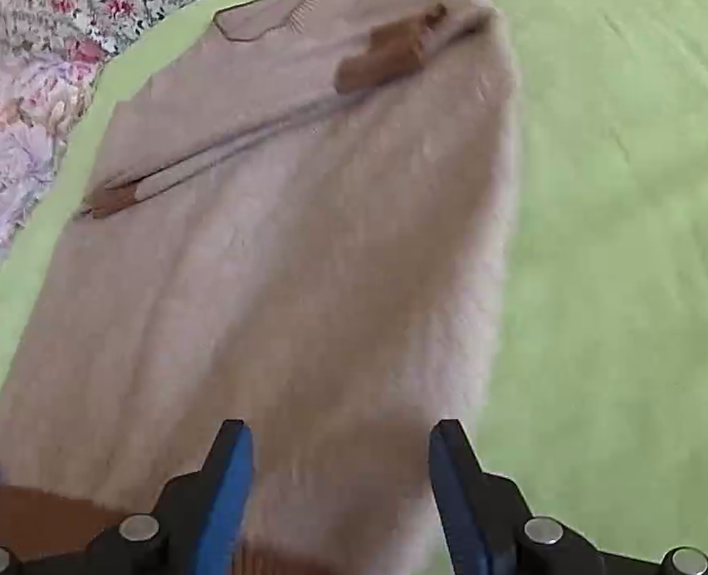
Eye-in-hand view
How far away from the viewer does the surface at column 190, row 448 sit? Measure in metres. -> 0.210 m.
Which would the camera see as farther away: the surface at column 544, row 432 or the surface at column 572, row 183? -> The surface at column 572, row 183.
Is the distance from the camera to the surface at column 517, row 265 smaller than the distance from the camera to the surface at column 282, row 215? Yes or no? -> Yes.
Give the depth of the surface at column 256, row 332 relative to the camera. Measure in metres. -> 0.230 m.
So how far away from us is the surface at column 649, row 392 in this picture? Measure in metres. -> 0.115 m.
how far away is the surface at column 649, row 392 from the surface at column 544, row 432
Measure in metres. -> 0.030 m.
